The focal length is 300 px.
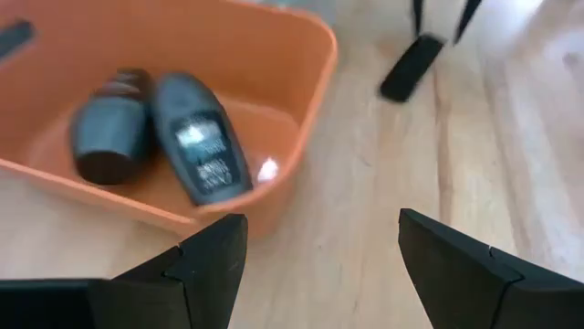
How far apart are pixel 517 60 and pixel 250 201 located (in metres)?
0.354

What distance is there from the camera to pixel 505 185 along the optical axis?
0.219 meters

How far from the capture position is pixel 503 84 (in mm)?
294

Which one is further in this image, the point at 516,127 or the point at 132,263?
the point at 516,127

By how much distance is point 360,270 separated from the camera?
0.176 meters

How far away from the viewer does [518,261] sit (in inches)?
2.64

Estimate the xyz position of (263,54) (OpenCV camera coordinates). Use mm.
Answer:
(-21, -78, 203)

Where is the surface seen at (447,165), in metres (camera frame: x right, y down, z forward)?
(0.118, -0.001, 0.227)

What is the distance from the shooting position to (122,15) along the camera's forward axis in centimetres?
21.0

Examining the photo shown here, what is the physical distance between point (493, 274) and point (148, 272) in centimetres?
7.2

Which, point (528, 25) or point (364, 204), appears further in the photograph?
point (528, 25)

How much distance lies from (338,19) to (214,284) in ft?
1.142

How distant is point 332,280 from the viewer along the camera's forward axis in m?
0.171

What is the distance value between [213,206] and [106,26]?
0.598ft

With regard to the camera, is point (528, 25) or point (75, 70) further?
point (528, 25)

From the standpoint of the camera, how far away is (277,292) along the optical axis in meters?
0.165

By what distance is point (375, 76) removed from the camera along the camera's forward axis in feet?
0.942

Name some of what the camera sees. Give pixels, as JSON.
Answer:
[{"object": "orange bin", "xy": [310, 110]}]
